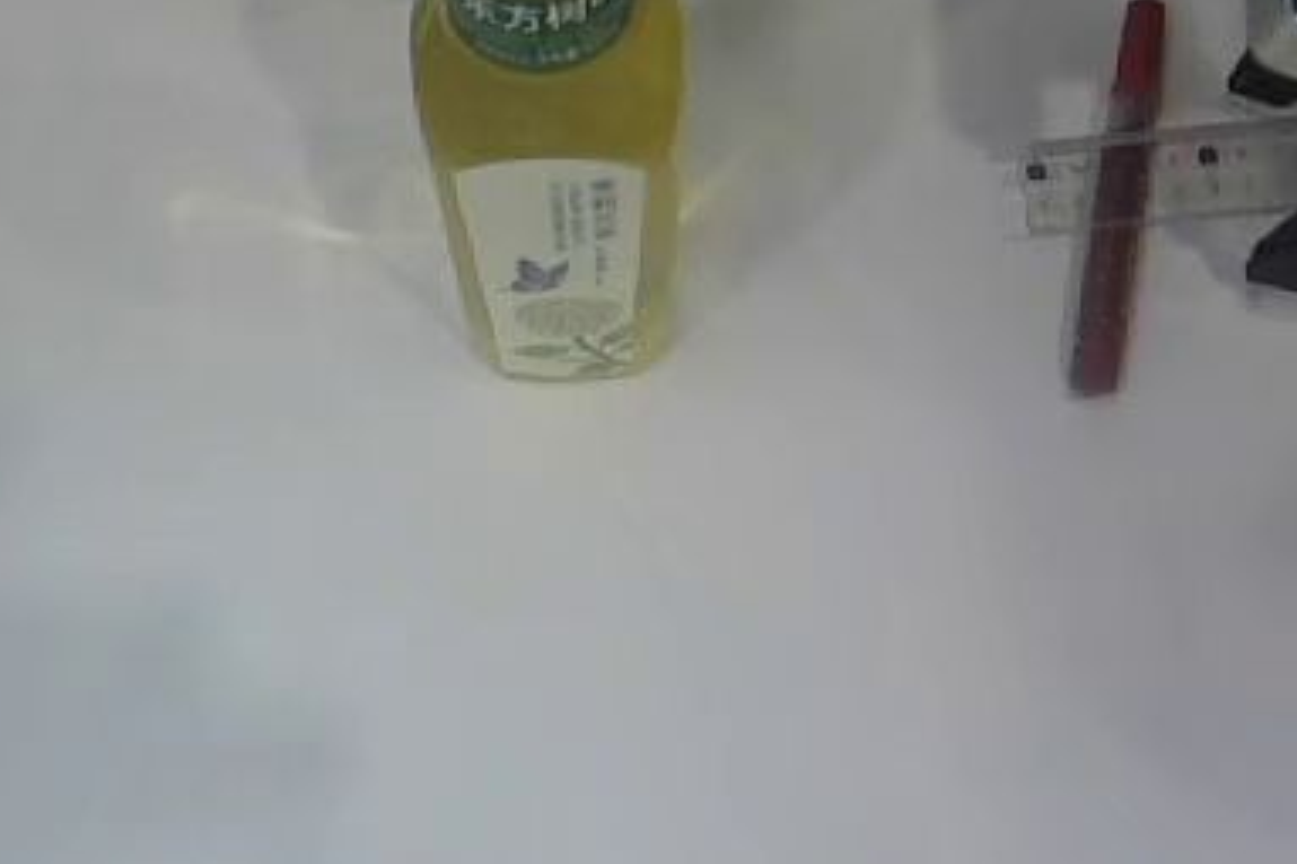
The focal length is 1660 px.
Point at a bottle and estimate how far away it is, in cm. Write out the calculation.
Pixel: (546, 22)
Endpoints: (418, 99), (682, 99)
Apparent size = 682 - 418 = 264 px
Actual size ≈ 5.8 cm
Depth = focal length * actual size / apparent size = 1660 * 5.8 / 264 = 36.5 cm
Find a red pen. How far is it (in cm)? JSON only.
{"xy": [1142, 59], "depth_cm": 50.5}
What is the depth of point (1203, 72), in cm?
51.4
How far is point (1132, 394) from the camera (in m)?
0.48
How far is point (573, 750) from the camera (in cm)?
45.8
